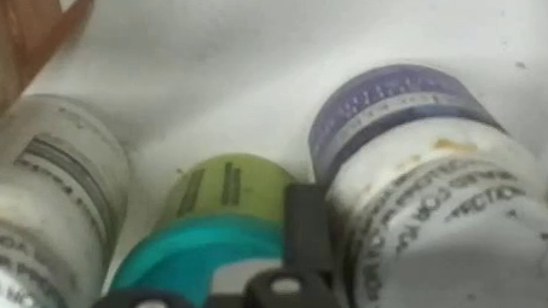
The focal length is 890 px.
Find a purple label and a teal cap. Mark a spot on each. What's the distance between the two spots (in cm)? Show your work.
Purple label: at (398, 120), depth ≈ 17.2 cm
Teal cap: at (198, 247), depth ≈ 16.8 cm
Difference across the image ≈ 4.5 cm
Depth difference = 17.2 - 16.8 = 0.4 cm
Total distance = sqrt(difference across the image^2 + depth difference^2) = sqrt(4.5^2 + 0.4^2) = 4.5 cm
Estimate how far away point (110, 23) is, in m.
0.22
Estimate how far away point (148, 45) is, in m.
0.22
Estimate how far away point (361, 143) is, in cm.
17.2
